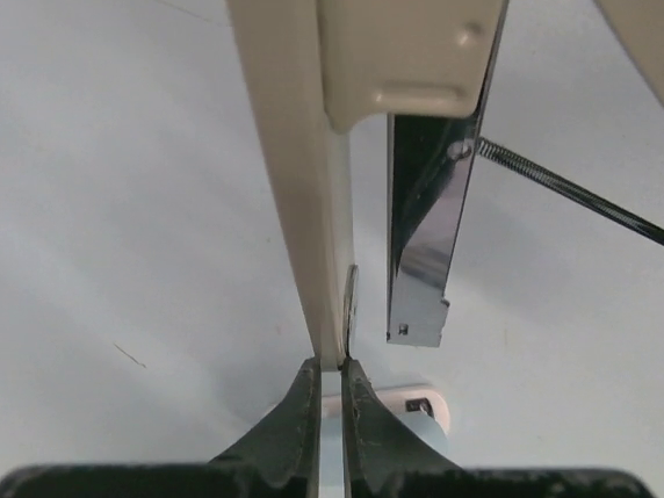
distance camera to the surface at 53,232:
283 millimetres
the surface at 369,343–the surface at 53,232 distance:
209 millimetres
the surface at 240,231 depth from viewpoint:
251 millimetres
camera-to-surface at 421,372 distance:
245 millimetres
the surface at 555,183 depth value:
204 millimetres
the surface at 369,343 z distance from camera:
247 millimetres
